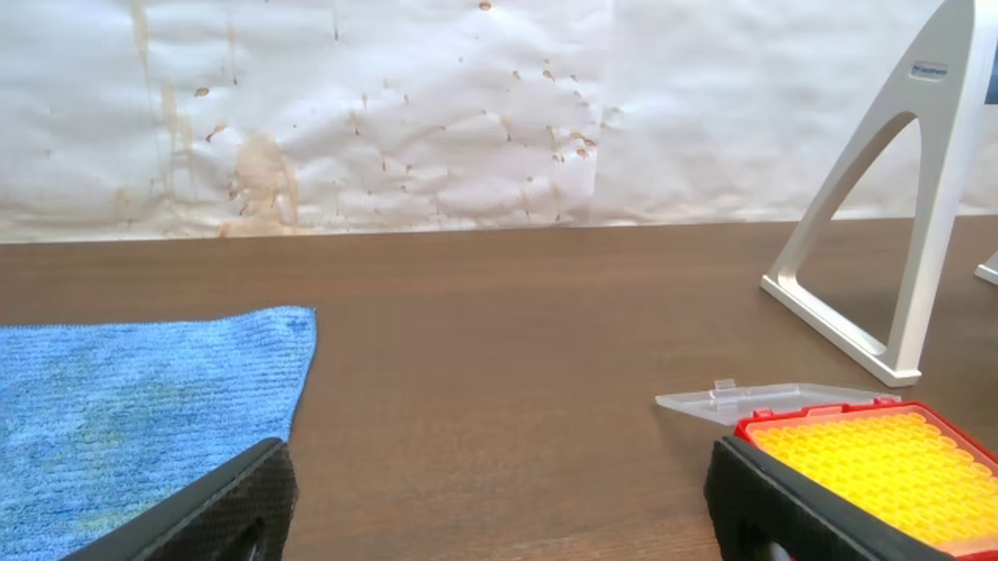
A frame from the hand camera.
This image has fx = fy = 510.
Should the TCP slide left or right to align with the cloth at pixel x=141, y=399?
left

How far ahead, along the approach direction, is the cloth from the gripper fingers in centimeters? Leave out the unit.
18.4

